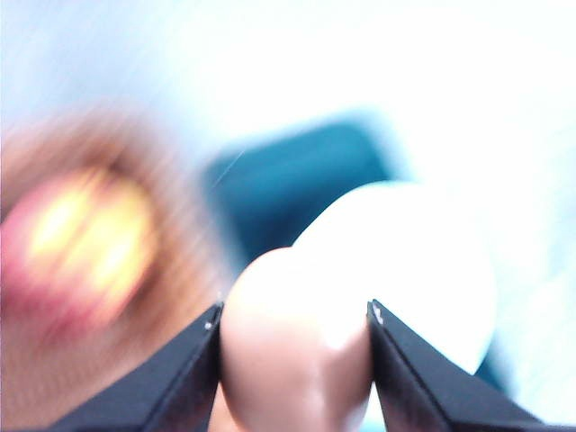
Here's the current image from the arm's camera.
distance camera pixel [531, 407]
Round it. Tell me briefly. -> Relative to the camera, pixel [531, 407] sits at a depth of 0.36 meters.
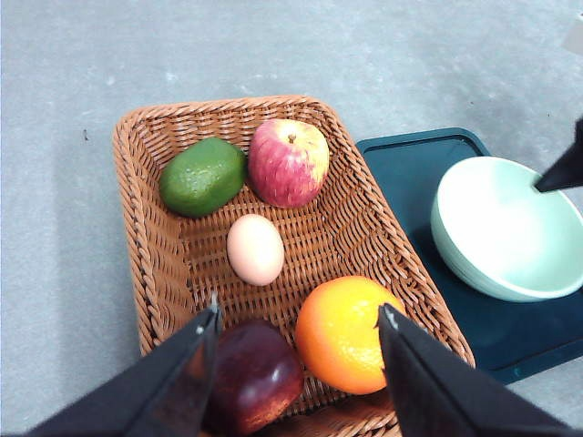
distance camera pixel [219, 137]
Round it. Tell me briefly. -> Relative to the camera, pixel [219, 137] sits at a depth of 0.39 meters.
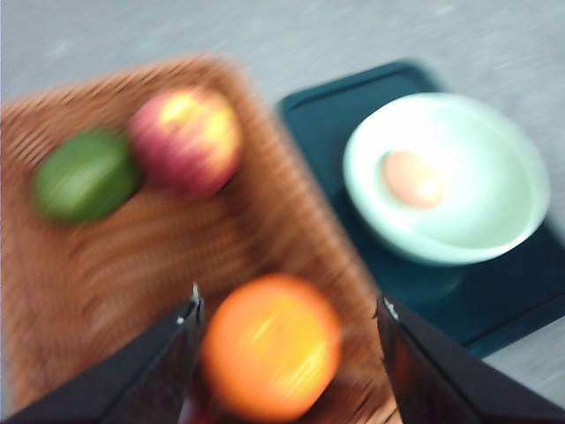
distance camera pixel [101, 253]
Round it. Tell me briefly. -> Relative to the camera, pixel [101, 253] sits at a depth of 0.30 meters.
